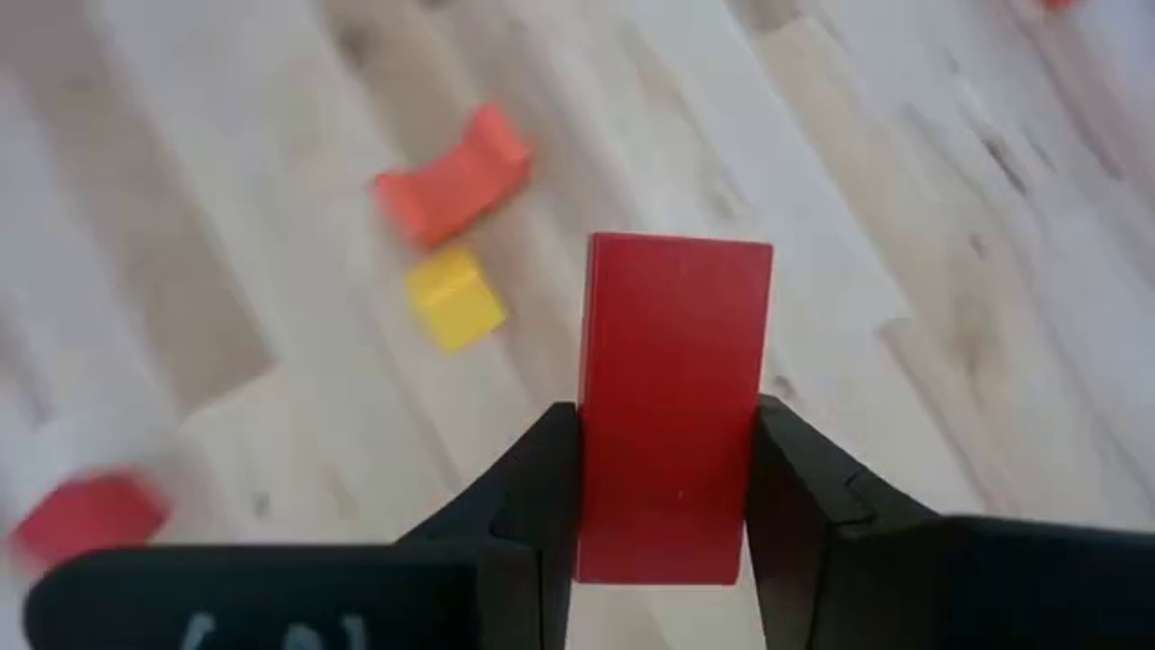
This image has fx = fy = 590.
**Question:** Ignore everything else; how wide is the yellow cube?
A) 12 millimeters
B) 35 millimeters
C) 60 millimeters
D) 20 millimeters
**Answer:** B

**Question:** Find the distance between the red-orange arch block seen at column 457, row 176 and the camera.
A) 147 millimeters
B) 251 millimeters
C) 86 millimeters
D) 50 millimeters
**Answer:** B

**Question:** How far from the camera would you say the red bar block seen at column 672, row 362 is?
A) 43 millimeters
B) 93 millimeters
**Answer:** B

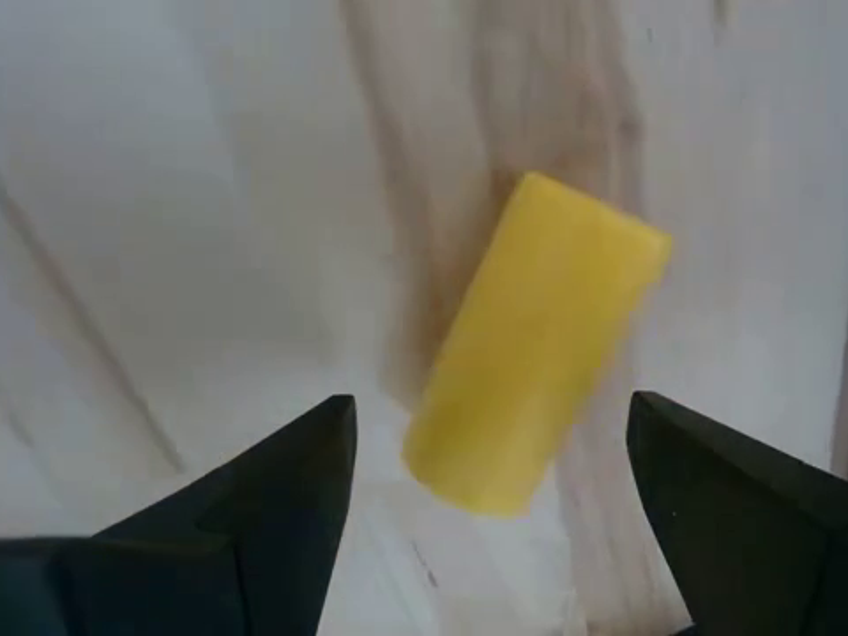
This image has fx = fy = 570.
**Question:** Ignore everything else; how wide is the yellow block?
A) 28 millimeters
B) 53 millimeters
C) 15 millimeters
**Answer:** A

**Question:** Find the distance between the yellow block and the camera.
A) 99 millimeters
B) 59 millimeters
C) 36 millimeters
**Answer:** A

